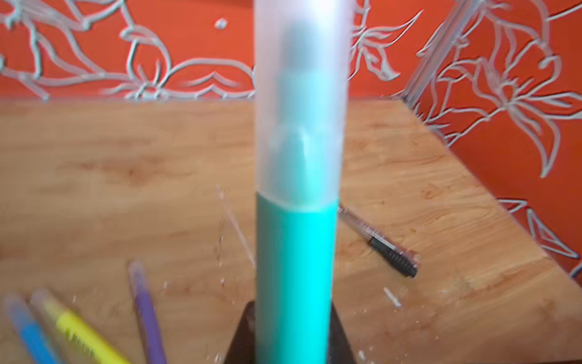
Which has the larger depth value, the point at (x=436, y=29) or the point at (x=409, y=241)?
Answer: The point at (x=436, y=29) is the farther one.
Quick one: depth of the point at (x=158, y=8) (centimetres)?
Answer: 46.5 centimeters or so.
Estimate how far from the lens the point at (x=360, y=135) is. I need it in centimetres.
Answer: I'd estimate 67.2 centimeters.
